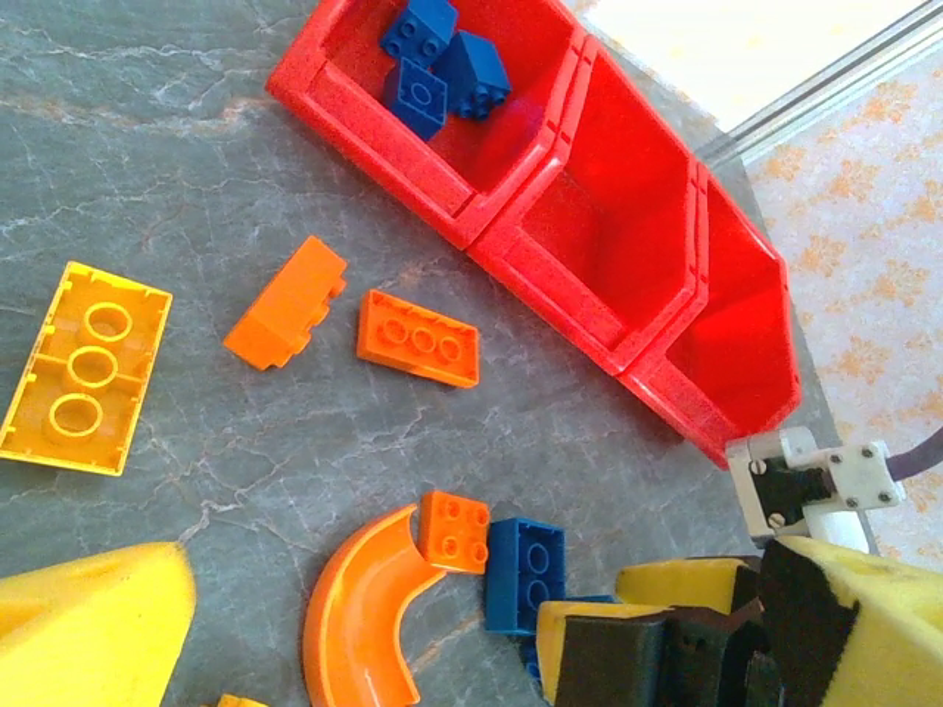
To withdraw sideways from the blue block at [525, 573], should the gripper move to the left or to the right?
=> Left.
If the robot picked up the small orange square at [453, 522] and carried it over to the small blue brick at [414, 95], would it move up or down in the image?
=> Up.
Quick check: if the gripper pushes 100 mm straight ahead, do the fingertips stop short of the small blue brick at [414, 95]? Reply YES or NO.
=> YES.
